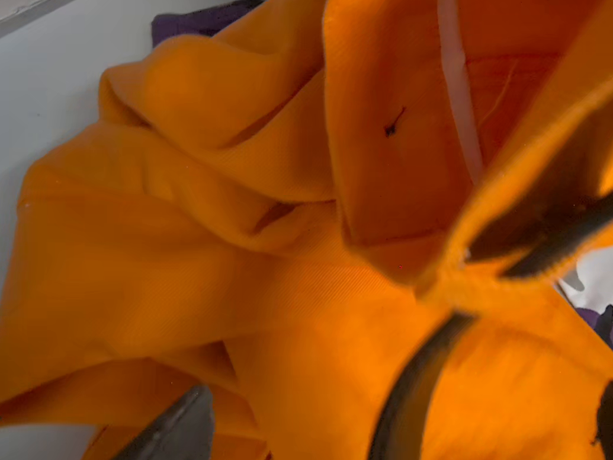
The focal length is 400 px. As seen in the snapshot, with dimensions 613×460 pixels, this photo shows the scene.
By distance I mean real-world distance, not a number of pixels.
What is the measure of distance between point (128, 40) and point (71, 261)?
216 mm

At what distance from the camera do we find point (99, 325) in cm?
19.3

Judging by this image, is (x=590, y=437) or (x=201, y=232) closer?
(x=201, y=232)

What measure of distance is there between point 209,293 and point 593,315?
0.242m

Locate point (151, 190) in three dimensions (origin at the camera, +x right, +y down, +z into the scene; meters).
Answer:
(-0.063, -0.017, 0.192)

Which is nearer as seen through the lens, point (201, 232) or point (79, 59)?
point (201, 232)

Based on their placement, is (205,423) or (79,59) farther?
(79,59)

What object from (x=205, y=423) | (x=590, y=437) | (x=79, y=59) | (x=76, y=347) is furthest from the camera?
(x=79, y=59)

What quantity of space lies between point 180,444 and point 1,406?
5.32 inches

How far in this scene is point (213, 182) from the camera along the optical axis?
0.599 ft

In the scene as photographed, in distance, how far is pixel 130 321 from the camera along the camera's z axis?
193 millimetres

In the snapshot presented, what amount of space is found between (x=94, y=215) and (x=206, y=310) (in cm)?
6.5

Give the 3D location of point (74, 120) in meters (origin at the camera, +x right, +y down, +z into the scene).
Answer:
(-0.155, -0.074, 0.317)

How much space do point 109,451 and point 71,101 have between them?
22.3cm

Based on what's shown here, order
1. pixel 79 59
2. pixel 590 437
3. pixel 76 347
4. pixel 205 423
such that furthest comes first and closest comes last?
pixel 79 59
pixel 590 437
pixel 76 347
pixel 205 423

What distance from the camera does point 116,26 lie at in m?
0.352

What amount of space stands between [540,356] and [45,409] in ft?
0.813

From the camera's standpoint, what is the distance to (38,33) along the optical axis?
34.9 cm

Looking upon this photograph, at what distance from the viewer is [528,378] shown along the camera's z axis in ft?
0.760

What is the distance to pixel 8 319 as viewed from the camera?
0.198 m

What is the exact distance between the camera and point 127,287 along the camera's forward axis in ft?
0.644

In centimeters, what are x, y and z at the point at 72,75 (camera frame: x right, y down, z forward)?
(-16.6, -10.9, 33.2)

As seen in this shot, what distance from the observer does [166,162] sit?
7.33 inches
